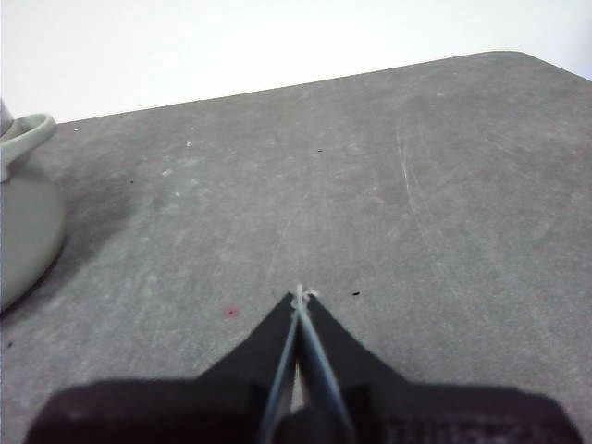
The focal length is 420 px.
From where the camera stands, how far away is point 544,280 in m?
0.276

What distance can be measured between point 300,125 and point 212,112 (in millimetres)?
175

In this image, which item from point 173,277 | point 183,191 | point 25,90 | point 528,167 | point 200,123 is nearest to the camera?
point 173,277

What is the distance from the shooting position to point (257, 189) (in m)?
0.434

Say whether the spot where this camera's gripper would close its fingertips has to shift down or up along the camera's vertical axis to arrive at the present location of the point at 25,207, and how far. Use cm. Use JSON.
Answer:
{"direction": "up", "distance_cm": 3.6}

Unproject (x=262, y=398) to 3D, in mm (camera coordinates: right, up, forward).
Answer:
(-7, -29, 67)

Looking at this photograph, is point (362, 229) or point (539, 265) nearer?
point (539, 265)

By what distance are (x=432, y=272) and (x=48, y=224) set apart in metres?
0.306

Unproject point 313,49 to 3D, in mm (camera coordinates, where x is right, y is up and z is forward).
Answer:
(16, 283, 691)

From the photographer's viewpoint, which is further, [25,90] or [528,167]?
[25,90]

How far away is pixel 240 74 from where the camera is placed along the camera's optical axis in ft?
2.305

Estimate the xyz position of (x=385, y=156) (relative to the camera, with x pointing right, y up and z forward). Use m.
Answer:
(0.089, 0.070, 0.454)

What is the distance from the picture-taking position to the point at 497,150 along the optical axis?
0.428 meters

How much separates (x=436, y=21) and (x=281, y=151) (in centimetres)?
38.4

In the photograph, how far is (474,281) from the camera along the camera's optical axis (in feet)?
0.931

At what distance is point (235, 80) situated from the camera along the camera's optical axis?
708 millimetres

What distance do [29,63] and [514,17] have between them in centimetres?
78.8

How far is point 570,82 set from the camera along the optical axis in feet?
1.806

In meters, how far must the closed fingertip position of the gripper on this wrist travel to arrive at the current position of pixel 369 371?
0.053

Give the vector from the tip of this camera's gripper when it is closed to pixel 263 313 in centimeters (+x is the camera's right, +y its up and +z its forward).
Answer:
(-2.8, -3.8, 15.4)

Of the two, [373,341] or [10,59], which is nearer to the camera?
[373,341]

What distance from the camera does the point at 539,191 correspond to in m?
0.359

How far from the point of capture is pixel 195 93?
0.714 metres

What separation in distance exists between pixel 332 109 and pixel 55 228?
1.276 feet

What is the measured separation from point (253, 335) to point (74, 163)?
55.6 cm

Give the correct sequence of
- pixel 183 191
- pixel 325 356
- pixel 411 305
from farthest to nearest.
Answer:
pixel 183 191
pixel 411 305
pixel 325 356

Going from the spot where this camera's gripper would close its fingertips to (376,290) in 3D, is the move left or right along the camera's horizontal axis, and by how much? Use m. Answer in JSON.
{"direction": "right", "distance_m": 0.051}
